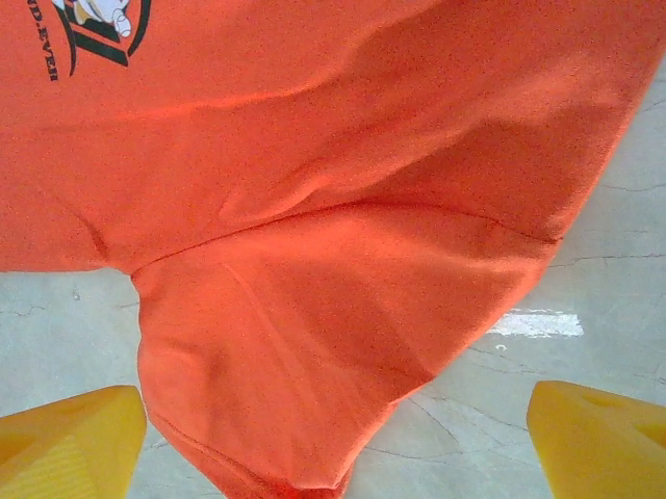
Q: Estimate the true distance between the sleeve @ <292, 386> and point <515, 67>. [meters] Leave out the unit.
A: 0.141
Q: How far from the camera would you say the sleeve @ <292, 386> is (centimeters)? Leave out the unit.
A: 17.4
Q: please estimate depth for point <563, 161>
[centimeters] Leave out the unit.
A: 11.0
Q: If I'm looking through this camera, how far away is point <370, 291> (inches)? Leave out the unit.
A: 5.7
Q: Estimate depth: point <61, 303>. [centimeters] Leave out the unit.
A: 23.4
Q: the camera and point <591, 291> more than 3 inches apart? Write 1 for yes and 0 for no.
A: 1
